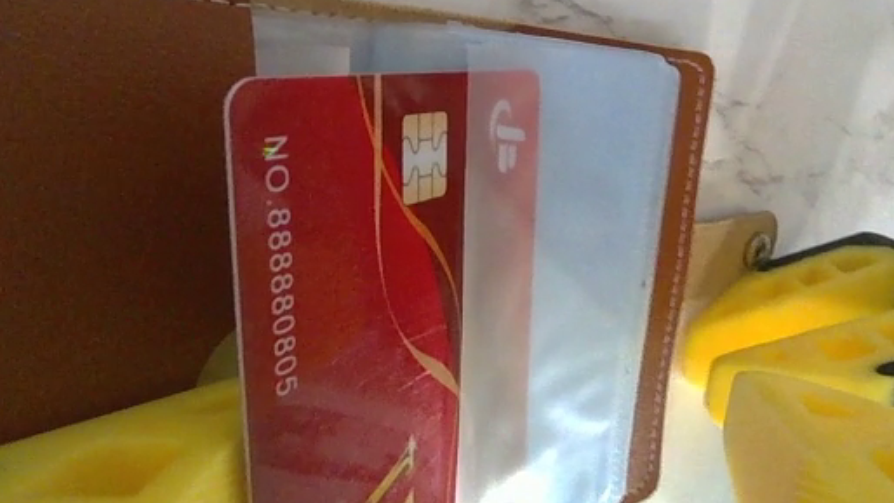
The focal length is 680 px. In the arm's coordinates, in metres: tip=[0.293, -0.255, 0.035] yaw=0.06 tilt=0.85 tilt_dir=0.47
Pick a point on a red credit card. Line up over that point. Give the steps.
Red credit card: at (346, 166)
Spot straight below the gripper: (483, 388)
Offset right in the picture ≈ -0.024 m
Offset up in the picture ≈ 0.036 m
Picture right, in the arm's axes = (cos(yaw), sin(yaw)) = (cos(0.06), sin(0.06)) = (0.998, 0.060)
Picture up, in the arm's axes = (-sin(yaw), cos(yaw)) = (-0.060, 0.998)
Move = offset right × picture right + offset up × picture up = -0.024 × (0.998, 0.060) + 0.036 × (-0.060, 0.998) = (-0.026, 0.034) m
Target = tip + move = (0.293, -0.255) + (-0.026, 0.034) = (0.267, -0.221) m
Length of the move = √((-0.026)² + 0.034²) = 0.043 m
Lined up already (within 0.02 m)? 0.043 ≥ 0.02, so no
